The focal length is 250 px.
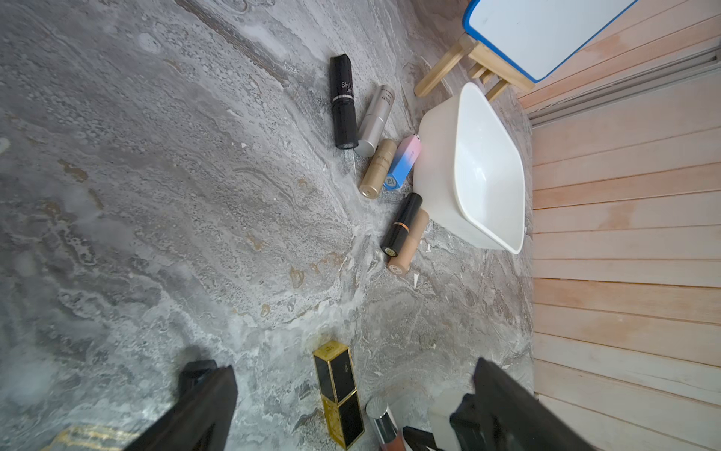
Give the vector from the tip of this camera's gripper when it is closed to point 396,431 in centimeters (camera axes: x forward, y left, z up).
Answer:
(14.6, -4.1, -12.9)

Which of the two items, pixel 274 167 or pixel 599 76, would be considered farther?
pixel 599 76

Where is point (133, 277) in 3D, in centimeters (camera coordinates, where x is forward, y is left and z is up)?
(13.7, 12.0, -2.3)

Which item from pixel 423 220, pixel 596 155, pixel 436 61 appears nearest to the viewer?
pixel 423 220

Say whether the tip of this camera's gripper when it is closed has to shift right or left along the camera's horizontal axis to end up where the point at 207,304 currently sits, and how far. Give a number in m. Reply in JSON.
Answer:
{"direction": "left", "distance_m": 0.093}

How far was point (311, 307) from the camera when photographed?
0.210 meters

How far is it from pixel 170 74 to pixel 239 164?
60mm

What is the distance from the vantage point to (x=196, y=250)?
6.19 inches

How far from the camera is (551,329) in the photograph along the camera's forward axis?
2.116 ft

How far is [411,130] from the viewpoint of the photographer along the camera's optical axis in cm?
32.4

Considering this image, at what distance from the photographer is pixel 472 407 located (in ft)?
0.643

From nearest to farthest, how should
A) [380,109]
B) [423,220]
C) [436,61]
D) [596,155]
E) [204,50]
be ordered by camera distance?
[204,50], [380,109], [423,220], [436,61], [596,155]

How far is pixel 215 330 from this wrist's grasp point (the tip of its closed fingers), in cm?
11.2

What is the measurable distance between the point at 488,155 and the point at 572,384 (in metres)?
0.576

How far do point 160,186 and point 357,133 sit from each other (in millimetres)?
156

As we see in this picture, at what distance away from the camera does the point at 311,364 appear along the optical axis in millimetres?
207

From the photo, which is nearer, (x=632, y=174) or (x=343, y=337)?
(x=343, y=337)

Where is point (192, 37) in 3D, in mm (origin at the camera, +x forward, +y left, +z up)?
(162, 104, 116)

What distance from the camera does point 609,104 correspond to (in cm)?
64.5

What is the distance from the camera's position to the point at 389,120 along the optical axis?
0.294 meters

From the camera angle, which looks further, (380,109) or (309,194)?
(380,109)

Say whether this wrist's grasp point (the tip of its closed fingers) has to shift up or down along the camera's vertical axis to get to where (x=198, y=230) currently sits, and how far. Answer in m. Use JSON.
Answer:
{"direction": "up", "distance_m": 0.050}

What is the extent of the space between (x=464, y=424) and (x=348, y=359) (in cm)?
9.4

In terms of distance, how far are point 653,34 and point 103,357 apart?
0.952 m

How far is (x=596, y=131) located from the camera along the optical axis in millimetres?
654

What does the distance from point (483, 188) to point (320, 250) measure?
35.5 cm

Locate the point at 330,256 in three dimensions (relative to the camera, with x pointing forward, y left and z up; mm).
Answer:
(226, 21, -22)
